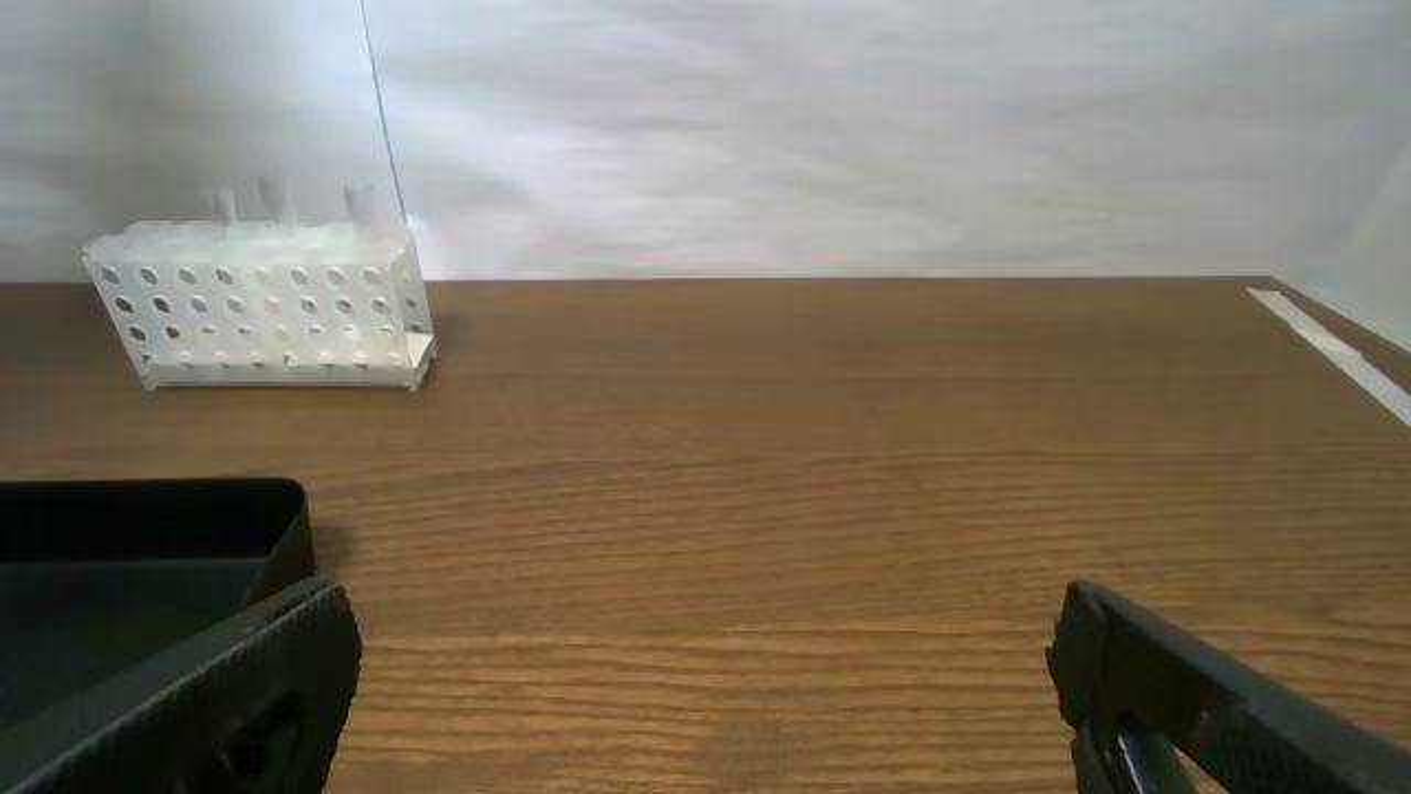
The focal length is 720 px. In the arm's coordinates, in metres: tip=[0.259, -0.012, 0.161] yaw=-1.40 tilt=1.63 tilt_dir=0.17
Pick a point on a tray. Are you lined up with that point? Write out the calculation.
Tray: at (133, 512)
Going straight down, the gripper lands: below the picture
Gap right in the picture ≈ -0.269 m
Gap up in the picture ≈ 0.165 m
Picture right, in the arm's axes = (cos(yaw), sin(yaw)) = (cos(-1.40), sin(-1.40)) = (0.170, -0.985)
Picture up, in the arm's axes = (-sin(yaw), cos(yaw)) = (0.985, 0.170)
Move = gap right × picture right + gap up × picture up = -0.269 × (0.170, -0.985) + 0.165 × (0.985, 0.170) = (0.117, 0.293) m
Target = tip + move = (0.259, -0.012) + (0.117, 0.293) = (0.376, 0.281) m
Distance to move = √(0.117² + 0.293²) = 0.315 m
Lined up (within 0.02 m)? 0.315 ≥ 0.02, so no
